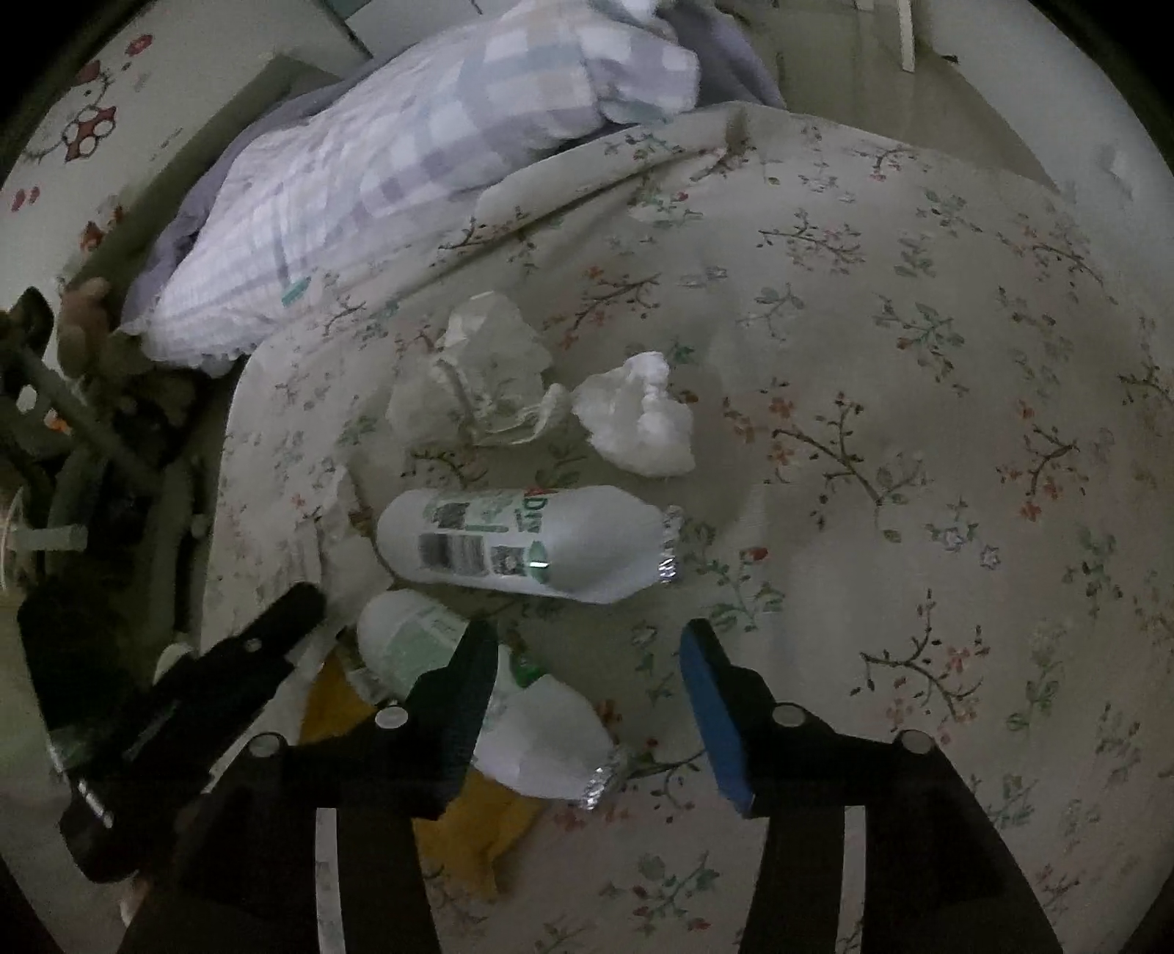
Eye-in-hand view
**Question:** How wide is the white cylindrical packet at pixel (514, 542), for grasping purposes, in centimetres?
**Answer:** 3.2 cm

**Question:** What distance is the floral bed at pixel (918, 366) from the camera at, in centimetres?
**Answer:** 14.3 cm

